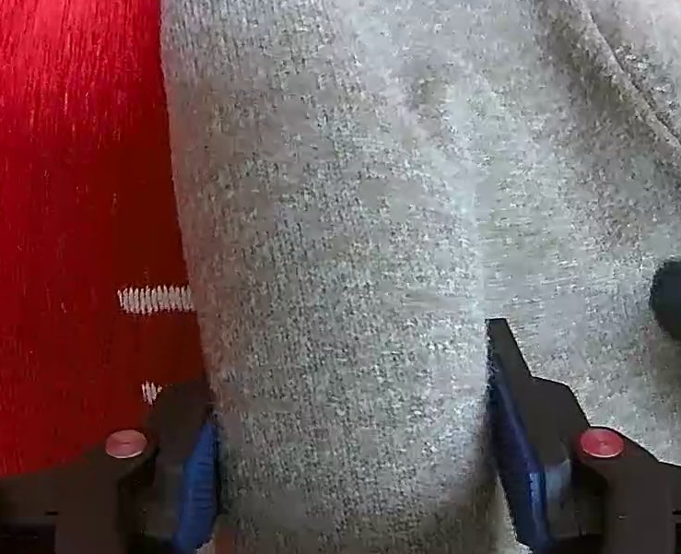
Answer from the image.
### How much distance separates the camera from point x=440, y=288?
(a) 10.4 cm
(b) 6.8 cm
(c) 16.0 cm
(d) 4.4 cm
a

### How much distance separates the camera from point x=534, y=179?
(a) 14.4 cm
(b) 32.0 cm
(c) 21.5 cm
a

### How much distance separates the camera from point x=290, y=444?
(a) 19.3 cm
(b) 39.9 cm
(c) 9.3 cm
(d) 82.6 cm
c

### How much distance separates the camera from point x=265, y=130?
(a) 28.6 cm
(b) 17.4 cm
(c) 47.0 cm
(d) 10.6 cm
d

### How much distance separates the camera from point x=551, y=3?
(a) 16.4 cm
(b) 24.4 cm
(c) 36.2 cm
a

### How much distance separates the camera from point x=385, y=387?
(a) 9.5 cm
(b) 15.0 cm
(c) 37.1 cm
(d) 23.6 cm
a

